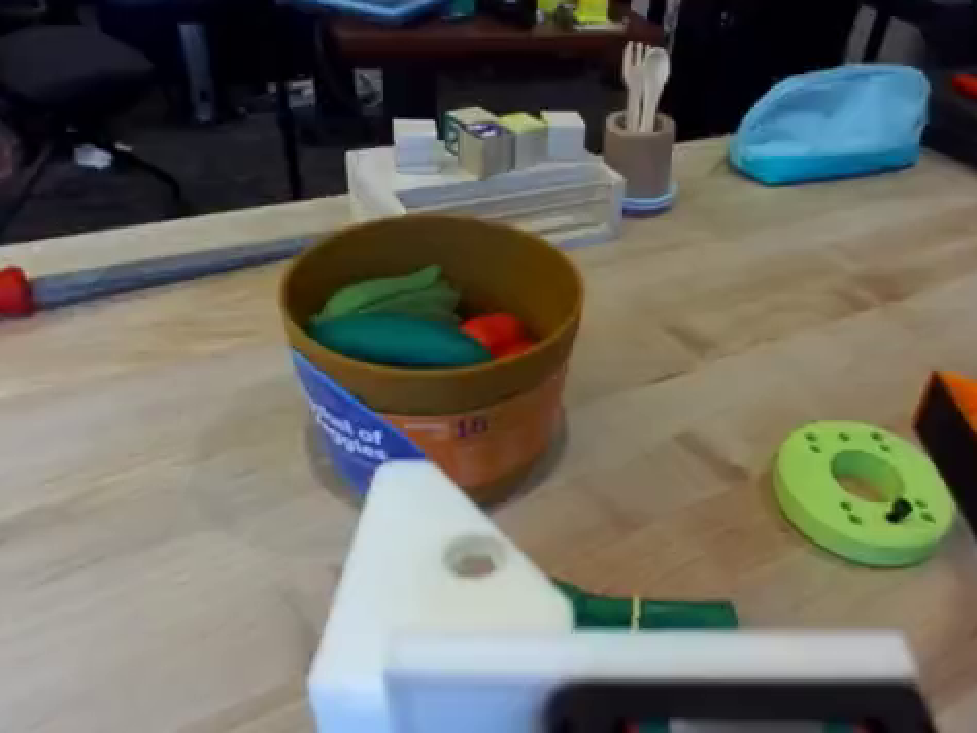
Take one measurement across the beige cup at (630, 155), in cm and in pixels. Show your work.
Real size ≈ 5.5 cm
Edges: (605, 154), (671, 157)
Size in the image = √((671 − 605)² + (157 − 154)²) = 66 px
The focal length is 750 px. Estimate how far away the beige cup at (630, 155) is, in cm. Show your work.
Depth = focal length × real size / size in the image = 750 × 5.5 / 66 = 62.5 cm
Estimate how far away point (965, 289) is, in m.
0.59
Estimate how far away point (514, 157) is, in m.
0.56
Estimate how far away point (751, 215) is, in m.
0.66
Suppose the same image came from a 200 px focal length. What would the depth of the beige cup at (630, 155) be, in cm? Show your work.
Depth = focal length × real size / size in the image = 200 × 5.5 / 66 = 16.7 cm
